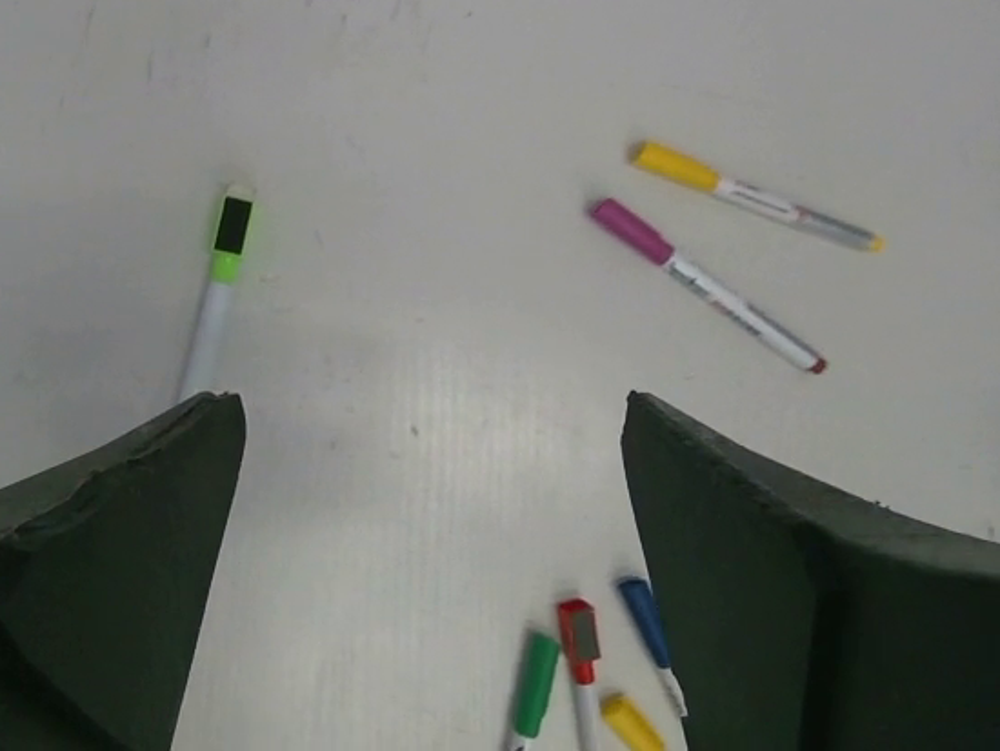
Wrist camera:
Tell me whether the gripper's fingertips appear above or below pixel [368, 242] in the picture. Below
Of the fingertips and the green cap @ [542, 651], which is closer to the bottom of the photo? The green cap @ [542, 651]
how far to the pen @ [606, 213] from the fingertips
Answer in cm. Roughly 20.3 centimetres
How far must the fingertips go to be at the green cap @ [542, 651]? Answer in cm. Roughly 20.6 centimetres
